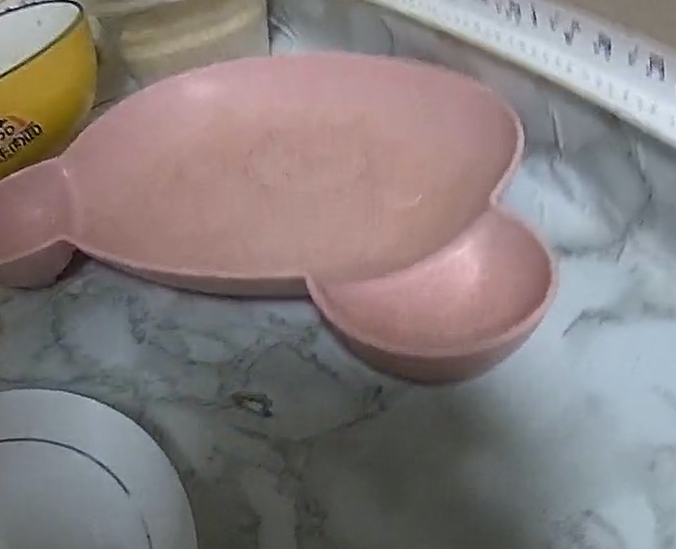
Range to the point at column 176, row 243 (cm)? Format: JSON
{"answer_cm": 28.8}

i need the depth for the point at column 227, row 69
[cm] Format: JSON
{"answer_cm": 34.0}

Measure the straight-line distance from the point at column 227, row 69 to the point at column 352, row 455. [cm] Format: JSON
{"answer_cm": 21.2}

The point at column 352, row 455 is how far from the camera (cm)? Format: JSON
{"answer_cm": 20.4}

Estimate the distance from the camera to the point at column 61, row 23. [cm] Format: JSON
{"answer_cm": 35.8}

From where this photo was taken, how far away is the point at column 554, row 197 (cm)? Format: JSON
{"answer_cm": 27.8}

